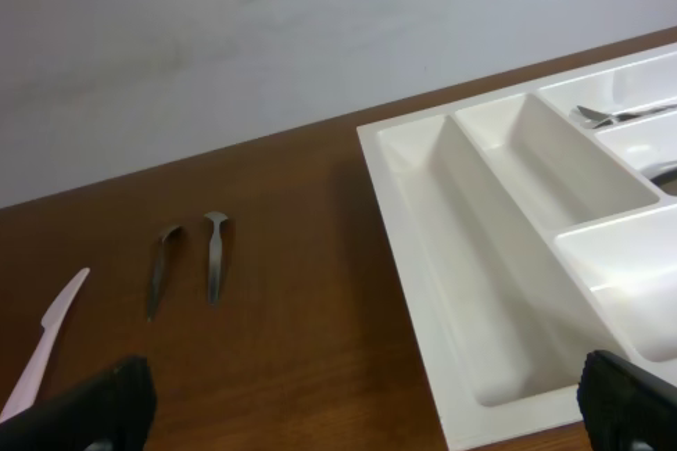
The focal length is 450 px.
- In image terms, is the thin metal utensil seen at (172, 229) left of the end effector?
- yep
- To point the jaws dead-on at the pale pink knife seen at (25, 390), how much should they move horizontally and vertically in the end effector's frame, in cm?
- Aligning the claw with the pale pink knife seen at (25, 390) in the gripper's own frame takes 25.8 centimetres to the left and 19.1 centimetres down.
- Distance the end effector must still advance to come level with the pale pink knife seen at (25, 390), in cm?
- About 17.1 centimetres along the axis.
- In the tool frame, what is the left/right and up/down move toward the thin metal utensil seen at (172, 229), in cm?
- Shift 20.3 centimetres to the left and 14.1 centimetres down.
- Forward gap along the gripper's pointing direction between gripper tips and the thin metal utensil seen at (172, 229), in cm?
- Around 33.7 centimetres forward.
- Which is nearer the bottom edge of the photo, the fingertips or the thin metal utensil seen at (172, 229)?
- The fingertips are closer to the bottom edge than the thin metal utensil seen at (172, 229).
